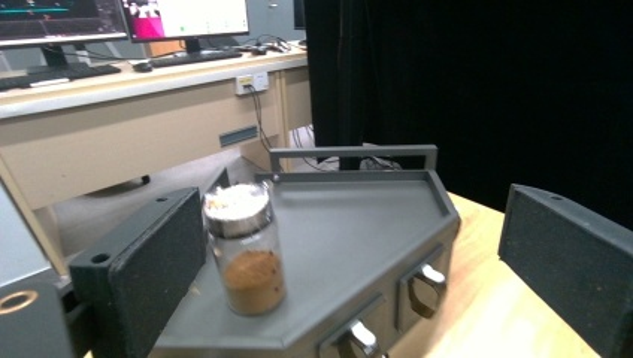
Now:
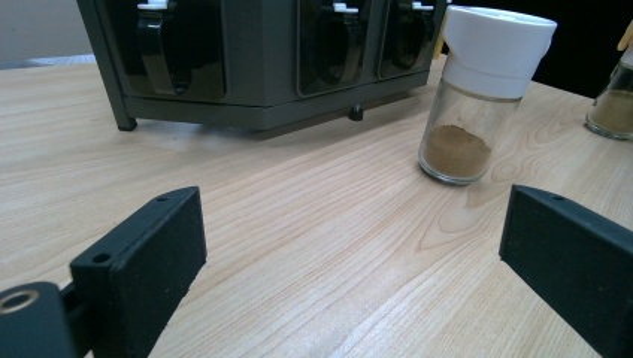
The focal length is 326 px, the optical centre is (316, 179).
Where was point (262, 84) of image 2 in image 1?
out of view
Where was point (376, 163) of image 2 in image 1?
out of view
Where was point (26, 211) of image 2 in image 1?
out of view
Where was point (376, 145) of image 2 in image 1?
out of view
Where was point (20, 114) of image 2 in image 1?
out of view
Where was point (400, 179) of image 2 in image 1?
out of view
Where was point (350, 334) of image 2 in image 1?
out of view
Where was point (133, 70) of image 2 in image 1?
out of view
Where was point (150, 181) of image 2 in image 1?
out of view
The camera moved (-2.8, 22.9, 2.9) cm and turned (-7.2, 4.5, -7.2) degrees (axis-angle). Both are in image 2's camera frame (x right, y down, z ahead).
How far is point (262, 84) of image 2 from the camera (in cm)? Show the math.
Match in image 1: out of view, so can't triangulate
Estimated depth ≈ 29.1 cm
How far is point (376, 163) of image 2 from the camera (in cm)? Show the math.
Match in image 1: out of view, so can't triangulate
Estimated depth ≈ 32.1 cm
